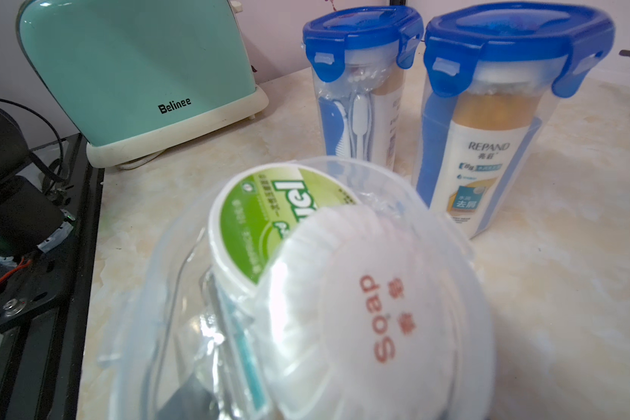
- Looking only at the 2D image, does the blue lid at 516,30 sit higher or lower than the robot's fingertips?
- higher
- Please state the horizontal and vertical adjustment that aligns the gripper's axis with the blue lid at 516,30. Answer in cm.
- 10.1 cm to the right, 11.0 cm up
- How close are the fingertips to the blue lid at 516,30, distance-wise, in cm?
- 17.7 cm
